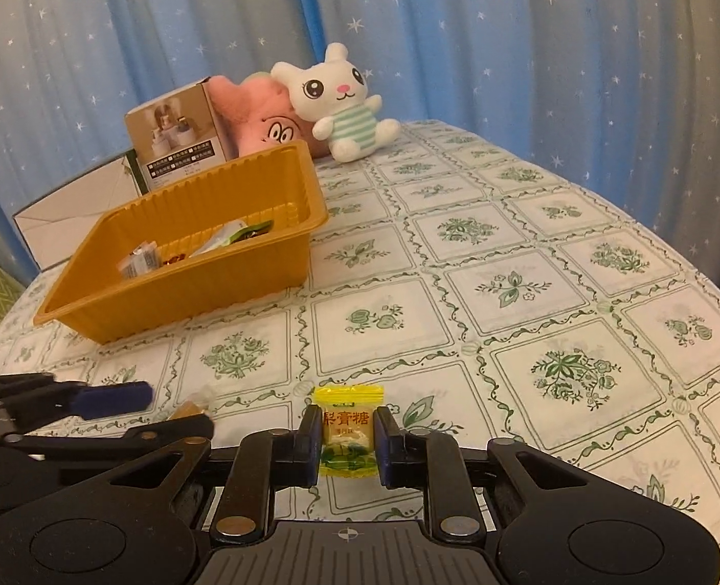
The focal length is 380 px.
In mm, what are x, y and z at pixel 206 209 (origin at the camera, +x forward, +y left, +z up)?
(415, 178, 99)

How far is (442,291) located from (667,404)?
0.169 meters

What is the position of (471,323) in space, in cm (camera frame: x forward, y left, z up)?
(23.5, -7.1, -1.9)

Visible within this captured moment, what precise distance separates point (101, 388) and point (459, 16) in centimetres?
82.7

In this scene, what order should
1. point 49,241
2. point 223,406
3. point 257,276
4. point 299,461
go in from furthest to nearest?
point 49,241
point 257,276
point 223,406
point 299,461

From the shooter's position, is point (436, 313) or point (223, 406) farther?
point (436, 313)

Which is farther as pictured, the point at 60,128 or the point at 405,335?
the point at 60,128

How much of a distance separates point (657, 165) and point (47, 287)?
1.321 metres

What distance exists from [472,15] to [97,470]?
860 millimetres

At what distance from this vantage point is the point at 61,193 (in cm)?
46.6

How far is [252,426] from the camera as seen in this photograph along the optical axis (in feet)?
0.661

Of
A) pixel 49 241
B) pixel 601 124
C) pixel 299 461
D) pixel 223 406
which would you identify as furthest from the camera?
pixel 601 124

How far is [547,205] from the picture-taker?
0.341m

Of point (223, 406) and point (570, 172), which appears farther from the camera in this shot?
point (570, 172)

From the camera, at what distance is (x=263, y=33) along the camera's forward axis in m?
0.583

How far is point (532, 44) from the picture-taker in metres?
0.614

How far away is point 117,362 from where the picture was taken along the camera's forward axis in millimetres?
273

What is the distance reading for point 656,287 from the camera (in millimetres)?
221

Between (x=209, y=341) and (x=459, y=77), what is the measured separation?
71.8 cm

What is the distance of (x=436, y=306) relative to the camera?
0.833 ft

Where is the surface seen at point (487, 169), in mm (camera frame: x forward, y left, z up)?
(426, -152, 149)

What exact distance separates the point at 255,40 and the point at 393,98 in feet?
0.953

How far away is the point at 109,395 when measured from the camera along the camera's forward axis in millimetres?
175
